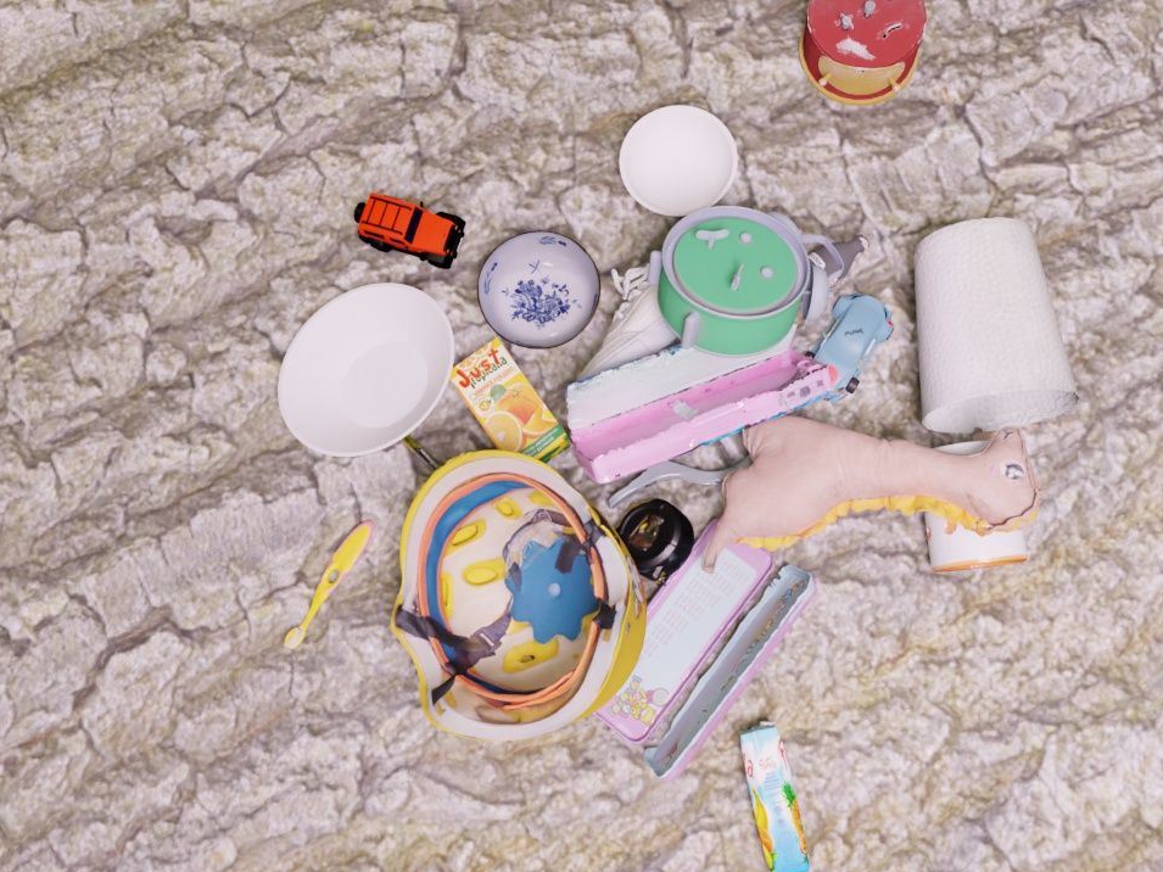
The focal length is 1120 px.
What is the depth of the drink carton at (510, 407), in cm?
103.0
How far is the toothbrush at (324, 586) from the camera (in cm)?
102.1
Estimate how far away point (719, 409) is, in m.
0.93
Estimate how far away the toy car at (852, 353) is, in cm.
103.6
